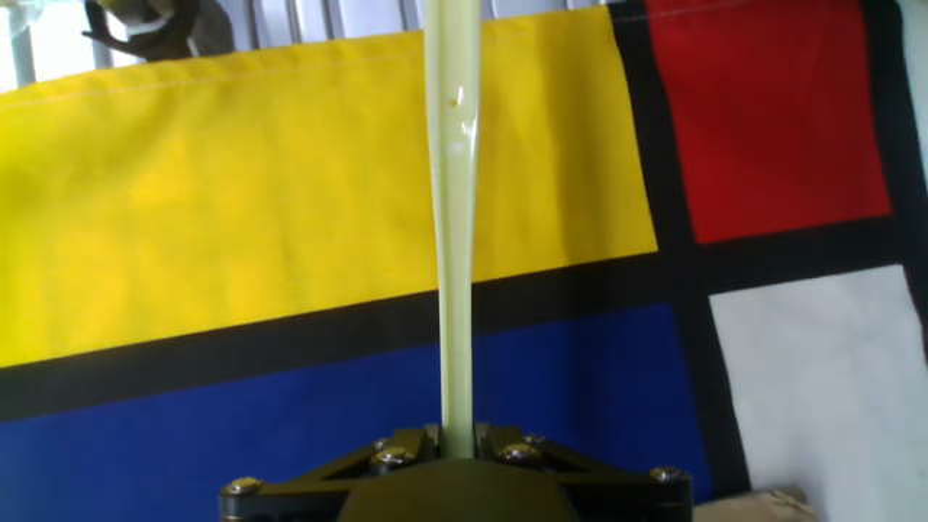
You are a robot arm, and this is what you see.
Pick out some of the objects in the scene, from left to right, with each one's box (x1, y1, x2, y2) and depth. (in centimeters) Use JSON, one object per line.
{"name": "colorful color-block cloth", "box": [0, 0, 928, 522], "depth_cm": 33.4}
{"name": "black plastic part", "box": [83, 0, 200, 61], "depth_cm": 30.6}

